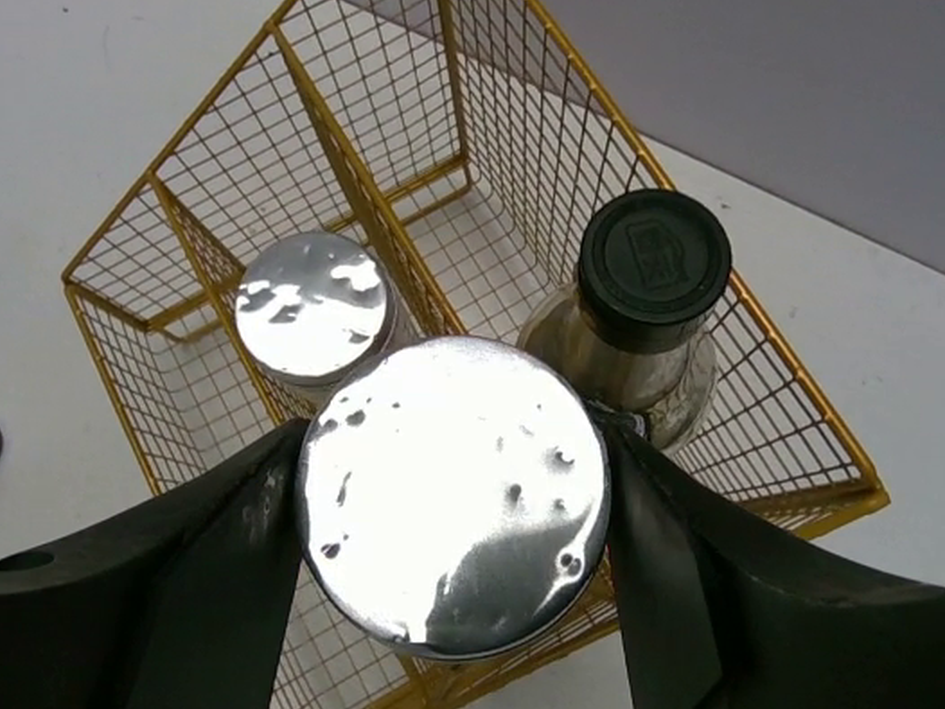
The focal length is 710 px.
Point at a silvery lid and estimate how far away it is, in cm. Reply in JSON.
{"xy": [453, 494], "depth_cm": 12.5}
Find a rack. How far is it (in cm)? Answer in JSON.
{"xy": [184, 386], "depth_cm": 44.5}
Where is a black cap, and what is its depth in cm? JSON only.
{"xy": [653, 261], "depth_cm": 14.5}
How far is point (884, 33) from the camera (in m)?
0.316
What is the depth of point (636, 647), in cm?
11.7
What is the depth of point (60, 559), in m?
0.076
